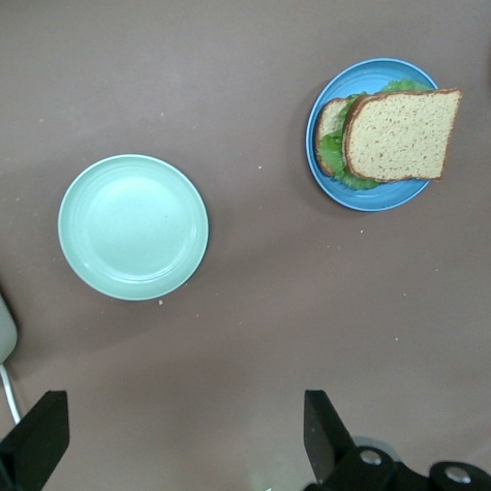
Which of the two, the mint-green plate near (132,217) or the bread slice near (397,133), is physically smaller?
the bread slice
where is the bread slice near (397,133) relative to the mint-green plate near (132,217) in camera left/right, up/down, forward/back terms?
right by 0.338 m, up by 0.100 m, back by 0.056 m
From the camera's view, does the blue plate near (369,77) sit to the right or to the left of the mint-green plate near (132,217)?
right
Given the mint-green plate near (132,217), is the blue plate near (369,77) down or up from it in the picture?
up
